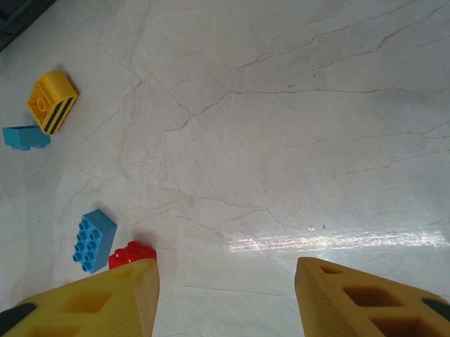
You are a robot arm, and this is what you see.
tool tip to the blue lego seen at (95, 234) = 221 mm.
range to the red lego seen at (135, 252) = 258 mm.
the red lego seen at (135, 252) side relative to gripper (left/right) = Left.
